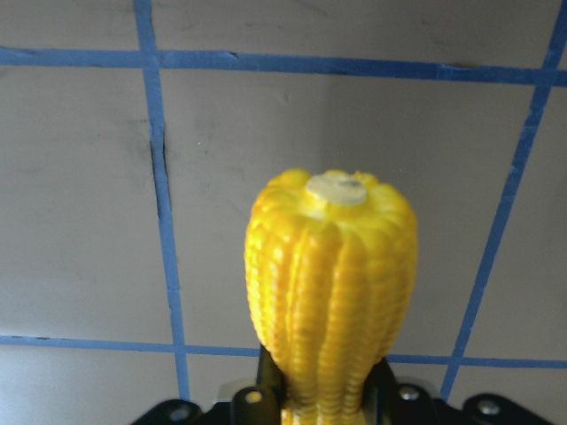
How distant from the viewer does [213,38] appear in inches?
9.45

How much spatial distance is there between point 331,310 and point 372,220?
24 millimetres

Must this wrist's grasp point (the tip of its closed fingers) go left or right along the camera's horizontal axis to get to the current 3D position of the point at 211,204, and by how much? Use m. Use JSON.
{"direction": "left", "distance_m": 0.066}

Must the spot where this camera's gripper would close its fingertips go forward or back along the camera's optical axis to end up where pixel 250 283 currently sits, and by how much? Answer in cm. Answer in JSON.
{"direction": "back", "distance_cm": 4.8}

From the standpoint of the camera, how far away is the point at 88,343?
1.159 ft

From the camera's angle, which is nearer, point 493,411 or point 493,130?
point 493,411

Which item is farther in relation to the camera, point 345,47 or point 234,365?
point 234,365

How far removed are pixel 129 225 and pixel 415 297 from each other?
226mm

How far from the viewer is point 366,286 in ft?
0.313

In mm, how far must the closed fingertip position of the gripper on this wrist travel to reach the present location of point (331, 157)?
148

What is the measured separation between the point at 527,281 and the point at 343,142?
0.185 metres

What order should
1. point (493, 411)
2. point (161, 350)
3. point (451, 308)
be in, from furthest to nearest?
point (161, 350), point (451, 308), point (493, 411)

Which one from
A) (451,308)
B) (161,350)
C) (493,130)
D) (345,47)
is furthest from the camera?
(161,350)

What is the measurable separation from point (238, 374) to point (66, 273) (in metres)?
0.169

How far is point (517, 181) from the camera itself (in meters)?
0.278

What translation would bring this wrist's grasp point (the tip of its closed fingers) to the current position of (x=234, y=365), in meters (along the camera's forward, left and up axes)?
(0.203, 0.059, -0.078)

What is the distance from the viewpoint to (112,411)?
0.395 m

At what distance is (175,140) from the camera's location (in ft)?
0.883

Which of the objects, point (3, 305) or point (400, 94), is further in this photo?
point (3, 305)

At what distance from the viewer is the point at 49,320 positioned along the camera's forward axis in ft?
1.124

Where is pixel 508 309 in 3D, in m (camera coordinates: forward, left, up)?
(0.329, -0.178, -0.079)

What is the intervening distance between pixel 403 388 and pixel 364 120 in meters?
0.182

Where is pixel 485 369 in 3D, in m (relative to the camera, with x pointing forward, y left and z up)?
(0.360, -0.175, -0.139)

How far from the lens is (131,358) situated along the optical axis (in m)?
0.361

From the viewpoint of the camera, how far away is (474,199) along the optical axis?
28.5cm

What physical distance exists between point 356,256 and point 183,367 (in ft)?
1.050

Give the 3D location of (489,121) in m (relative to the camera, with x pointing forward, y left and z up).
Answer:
(0.260, -0.128, 0.057)
